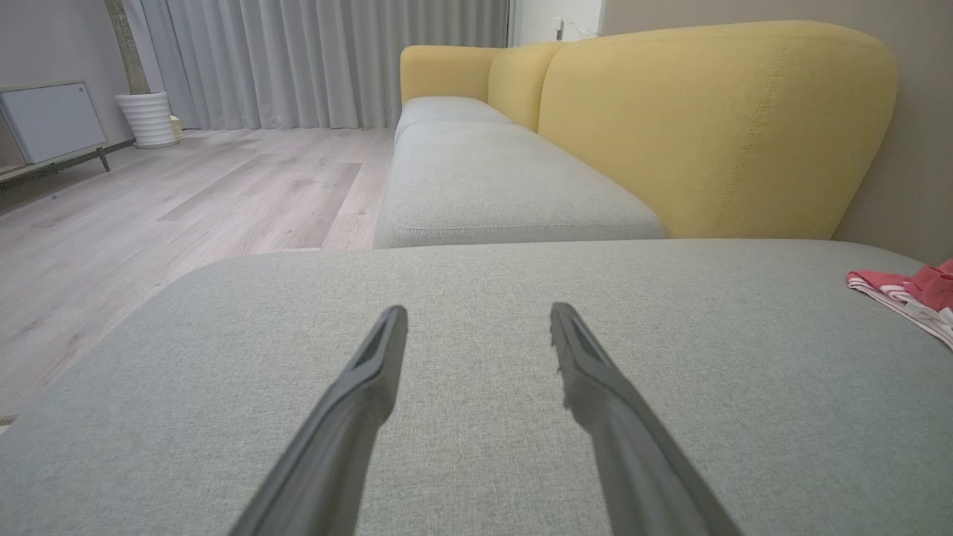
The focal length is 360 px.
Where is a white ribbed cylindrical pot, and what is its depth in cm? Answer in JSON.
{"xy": [147, 112], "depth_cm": 250.4}
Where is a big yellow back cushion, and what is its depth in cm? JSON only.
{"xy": [726, 116], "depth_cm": 60.5}
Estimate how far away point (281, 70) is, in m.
3.149
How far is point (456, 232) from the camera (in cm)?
62.8
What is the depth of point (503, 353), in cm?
29.0
